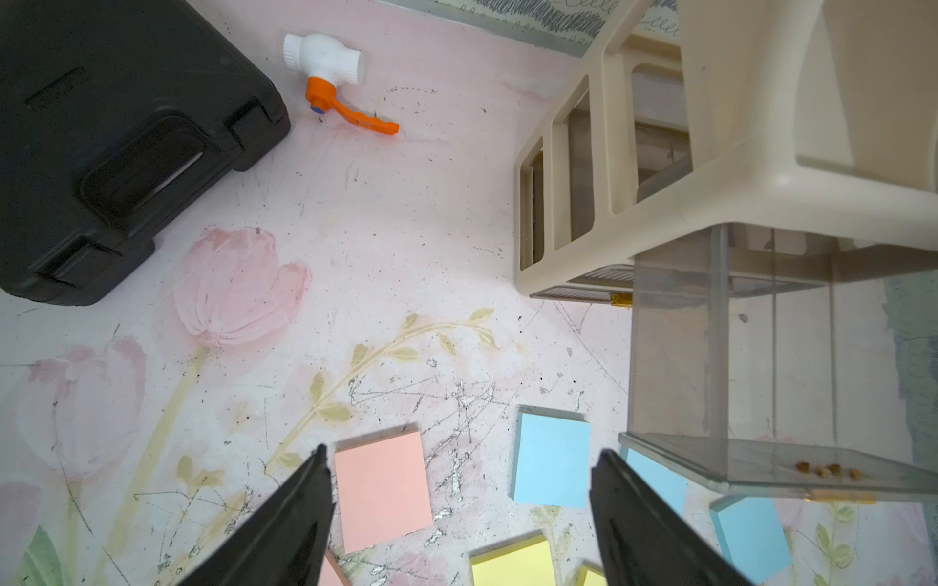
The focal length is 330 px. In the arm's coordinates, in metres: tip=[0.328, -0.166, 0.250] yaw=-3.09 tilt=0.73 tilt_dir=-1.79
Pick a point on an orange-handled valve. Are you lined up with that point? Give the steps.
Orange-handled valve: at (320, 90)
Where the gripper would land, going straight down: (407, 399)
Error right in the picture ≈ -0.095 m
Error up in the picture ≈ 0.278 m
Picture right, in the arm's axes = (cos(yaw), sin(yaw)) = (cos(-3.09), sin(-3.09)) = (-0.999, -0.052)
Picture up, in the arm's axes = (-sin(yaw), cos(yaw)) = (0.052, -0.999)
Move = error right × picture right + error up × picture up = -0.095 × (-0.999, -0.052) + 0.278 × (0.052, -0.999) = (0.109, -0.273) m
New position = tip + move = (0.328, -0.166) + (0.109, -0.273) = (0.437, -0.439) m
Length of the move = √(0.109² + (-0.273)²) = 0.294 m
Lined up (within 0.02 m)? 0.294 ≥ 0.02, so no
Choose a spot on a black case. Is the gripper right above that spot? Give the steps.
Black case: at (135, 98)
Where the gripper would land, going straight down: (407, 399)
Error right in the picture ≈ -0.217 m
Error up in the picture ≈ 0.216 m
Picture right, in the arm's axes = (cos(yaw), sin(yaw)) = (cos(-3.09), sin(-3.09)) = (-0.999, -0.052)
Picture up, in the arm's axes = (-sin(yaw), cos(yaw)) = (0.052, -0.999)
Move = error right × picture right + error up × picture up = -0.217 × (-0.999, -0.052) + 0.216 × (0.052, -0.999) = (0.228, -0.205) m
New position = tip + move = (0.328, -0.166) + (0.228, -0.205) = (0.556, -0.371) m
Length of the move = √(0.228² + (-0.205)²) = 0.307 m
Lined up (within 0.02 m)? 0.307 ≥ 0.02, so no
